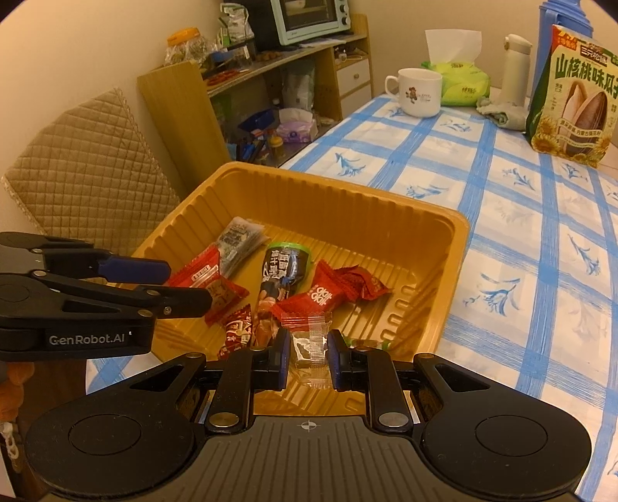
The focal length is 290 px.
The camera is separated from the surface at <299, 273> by 0.264 meters.
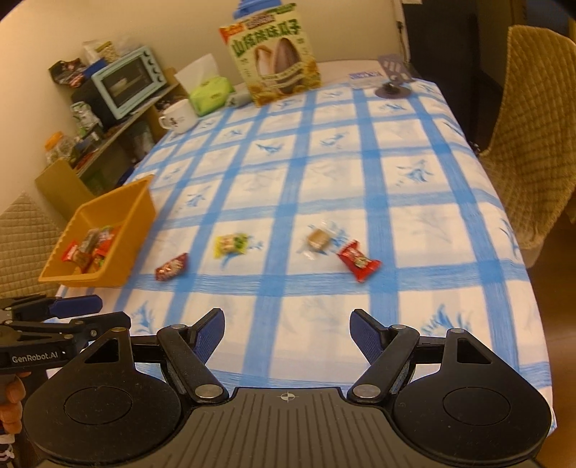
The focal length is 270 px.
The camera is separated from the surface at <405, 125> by 0.403 meters.
